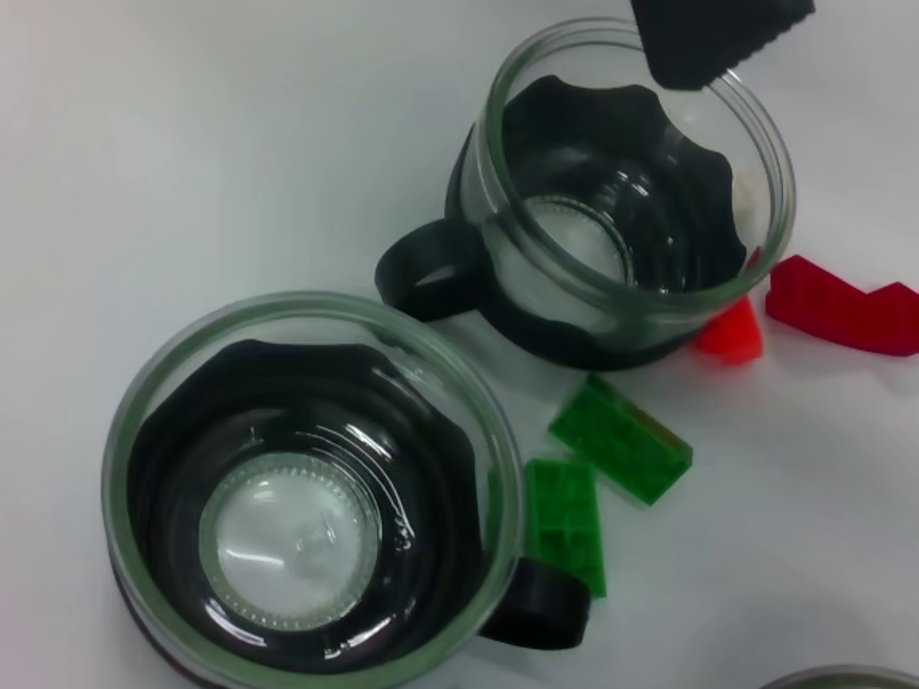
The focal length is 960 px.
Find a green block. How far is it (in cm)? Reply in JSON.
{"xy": [611, 432], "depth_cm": 23.8}
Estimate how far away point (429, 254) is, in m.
0.21
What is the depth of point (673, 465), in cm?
23.7
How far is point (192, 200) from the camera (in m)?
0.24
